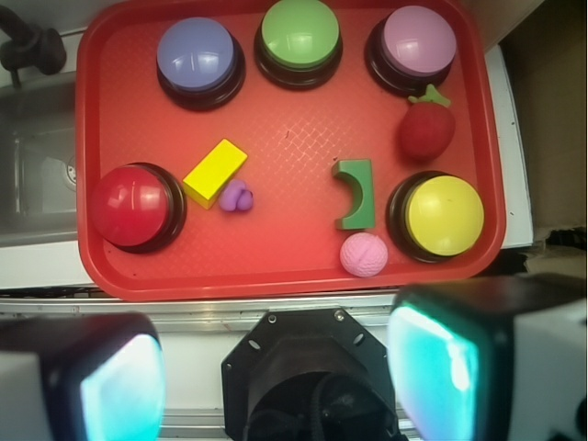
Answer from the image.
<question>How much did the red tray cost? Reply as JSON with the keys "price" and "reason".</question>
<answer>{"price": null, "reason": "I can't tell what the tray cost from a photo."}</answer>
<question>Compared with the purple button at (194, 57), is the point at (497, 73) closer to the camera? Return a boolean.</question>
<answer>False</answer>
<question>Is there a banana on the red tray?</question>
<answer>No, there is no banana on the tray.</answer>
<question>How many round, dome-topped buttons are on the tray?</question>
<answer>Five buttons</answer>
